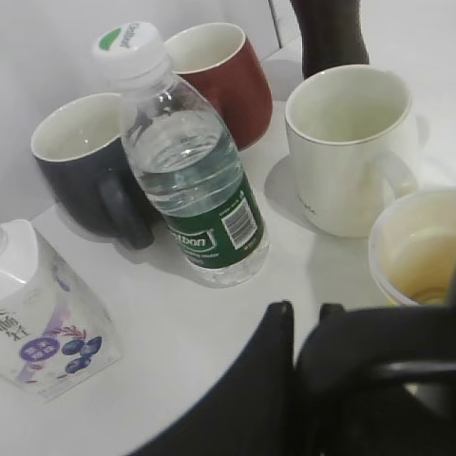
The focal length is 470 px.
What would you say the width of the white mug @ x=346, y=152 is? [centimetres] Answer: 8.0 centimeters
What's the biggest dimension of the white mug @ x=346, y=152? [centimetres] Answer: 11.7 centimeters
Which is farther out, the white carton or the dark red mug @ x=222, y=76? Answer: The dark red mug
